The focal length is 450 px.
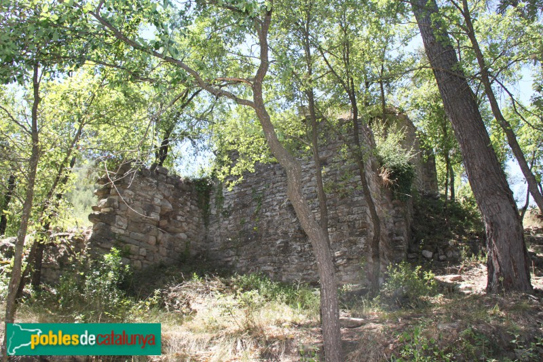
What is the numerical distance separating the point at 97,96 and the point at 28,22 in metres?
2.47

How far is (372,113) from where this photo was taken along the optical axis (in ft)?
35.1

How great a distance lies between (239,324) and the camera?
20.9 ft

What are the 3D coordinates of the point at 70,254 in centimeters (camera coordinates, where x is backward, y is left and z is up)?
(-801, 362, -132)

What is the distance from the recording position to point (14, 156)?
5871mm

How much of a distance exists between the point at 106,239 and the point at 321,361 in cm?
502

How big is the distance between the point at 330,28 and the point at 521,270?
5.18 meters

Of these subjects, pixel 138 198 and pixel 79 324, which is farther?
pixel 138 198

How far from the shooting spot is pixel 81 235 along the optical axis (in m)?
8.13

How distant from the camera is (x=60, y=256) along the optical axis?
7.91 meters

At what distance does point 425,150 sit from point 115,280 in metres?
10.8

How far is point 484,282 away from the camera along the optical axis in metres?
7.85

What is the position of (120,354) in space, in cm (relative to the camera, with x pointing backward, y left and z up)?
(-543, 184, -212)

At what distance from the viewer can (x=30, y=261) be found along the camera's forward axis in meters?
6.99

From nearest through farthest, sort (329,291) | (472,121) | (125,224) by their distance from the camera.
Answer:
(329,291) → (472,121) → (125,224)

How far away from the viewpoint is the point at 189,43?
628 cm

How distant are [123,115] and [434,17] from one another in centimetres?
499

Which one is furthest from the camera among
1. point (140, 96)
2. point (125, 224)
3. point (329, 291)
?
point (125, 224)

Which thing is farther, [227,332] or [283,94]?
[283,94]

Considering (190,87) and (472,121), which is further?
(472,121)

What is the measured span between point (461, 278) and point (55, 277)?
7321 mm

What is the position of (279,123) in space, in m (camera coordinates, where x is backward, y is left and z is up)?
(-8.38, -0.16, 1.09)

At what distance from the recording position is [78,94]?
6.88m
